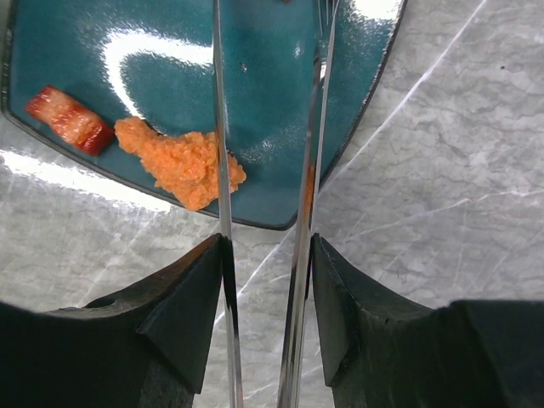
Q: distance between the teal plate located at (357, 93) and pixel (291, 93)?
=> ~4 centimeters.
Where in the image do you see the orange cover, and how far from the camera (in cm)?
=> There isn't an orange cover in this view.
